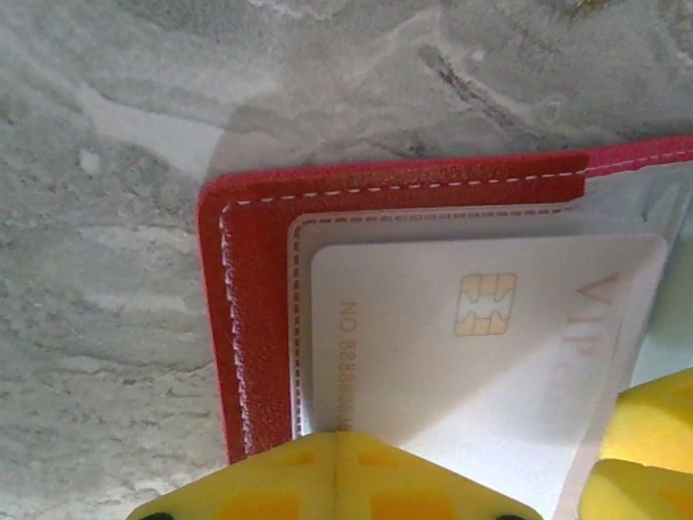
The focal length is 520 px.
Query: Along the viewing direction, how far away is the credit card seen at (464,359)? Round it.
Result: roughly 3 inches
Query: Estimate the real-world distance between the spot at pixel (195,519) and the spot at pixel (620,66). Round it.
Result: roughly 4 inches
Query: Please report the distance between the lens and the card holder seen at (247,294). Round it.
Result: roughly 3 inches
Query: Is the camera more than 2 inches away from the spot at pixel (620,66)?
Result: yes
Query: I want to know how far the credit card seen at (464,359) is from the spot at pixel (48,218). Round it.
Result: roughly 3 inches
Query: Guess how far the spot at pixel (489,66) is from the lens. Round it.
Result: roughly 3 inches
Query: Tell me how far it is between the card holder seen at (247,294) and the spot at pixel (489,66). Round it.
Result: roughly 2 inches
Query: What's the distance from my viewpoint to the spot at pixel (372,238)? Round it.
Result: roughly 3 inches
